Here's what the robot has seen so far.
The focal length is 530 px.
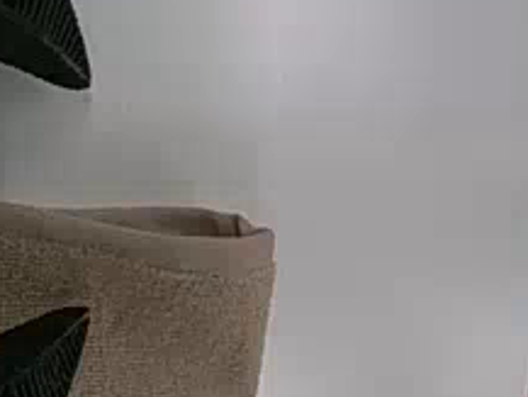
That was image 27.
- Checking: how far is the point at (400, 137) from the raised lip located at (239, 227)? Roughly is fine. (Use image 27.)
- approx. 0.15 metres
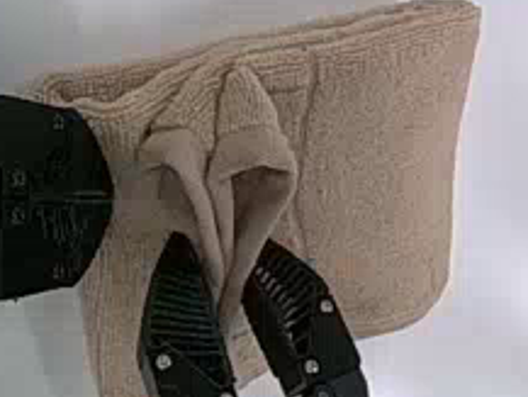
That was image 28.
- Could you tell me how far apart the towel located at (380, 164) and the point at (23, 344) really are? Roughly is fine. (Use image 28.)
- approx. 0.18 metres
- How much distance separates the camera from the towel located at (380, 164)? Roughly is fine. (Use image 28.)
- approx. 0.25 metres
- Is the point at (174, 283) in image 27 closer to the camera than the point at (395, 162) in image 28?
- yes
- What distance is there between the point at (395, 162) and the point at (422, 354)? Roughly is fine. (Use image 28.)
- approx. 0.24 metres
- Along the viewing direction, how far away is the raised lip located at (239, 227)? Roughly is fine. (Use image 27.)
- approx. 0.21 metres
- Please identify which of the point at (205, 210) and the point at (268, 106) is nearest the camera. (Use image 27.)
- the point at (205, 210)
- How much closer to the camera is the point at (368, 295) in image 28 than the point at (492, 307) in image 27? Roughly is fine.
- 0.13 metres
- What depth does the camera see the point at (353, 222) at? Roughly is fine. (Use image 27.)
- approx. 0.30 metres
